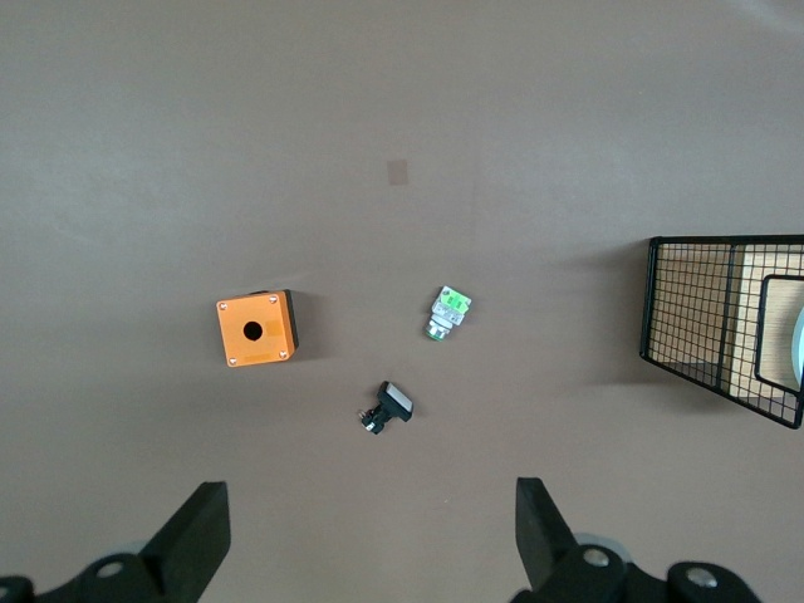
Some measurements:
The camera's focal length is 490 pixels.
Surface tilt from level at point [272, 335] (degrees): 0 degrees
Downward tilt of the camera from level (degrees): 82 degrees
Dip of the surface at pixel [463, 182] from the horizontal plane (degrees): 0 degrees
